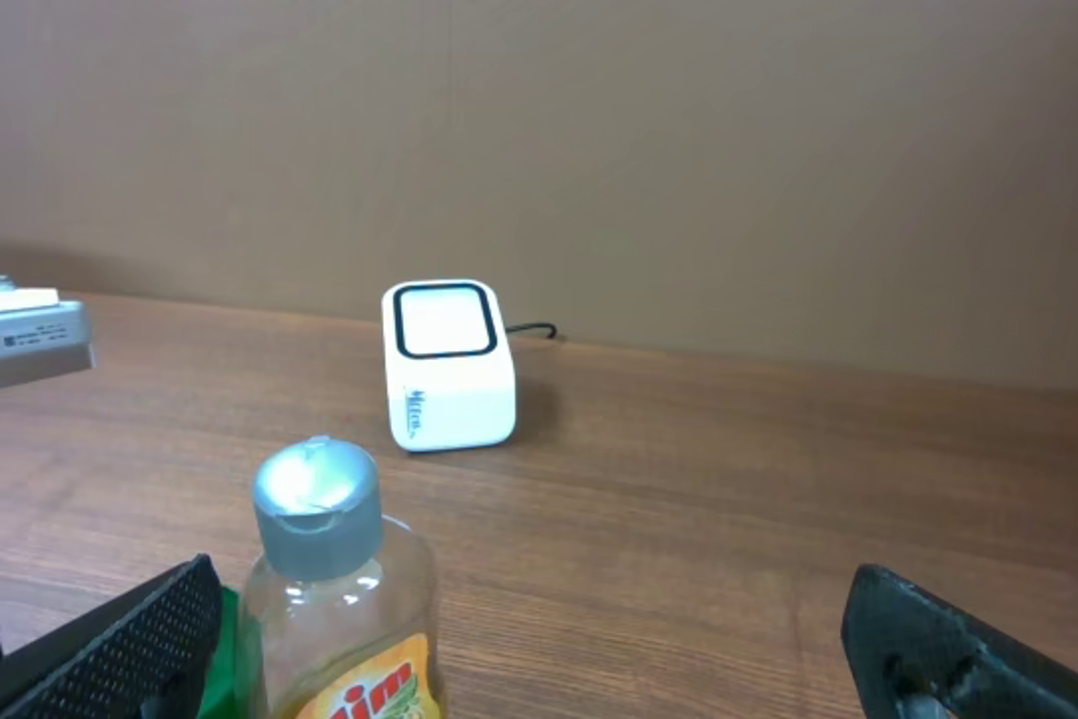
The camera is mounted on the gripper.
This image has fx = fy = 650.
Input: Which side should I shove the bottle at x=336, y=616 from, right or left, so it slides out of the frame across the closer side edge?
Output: right
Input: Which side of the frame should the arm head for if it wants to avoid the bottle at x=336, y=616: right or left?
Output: right
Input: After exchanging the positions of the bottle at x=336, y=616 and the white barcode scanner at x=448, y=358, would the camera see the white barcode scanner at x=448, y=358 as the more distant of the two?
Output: no
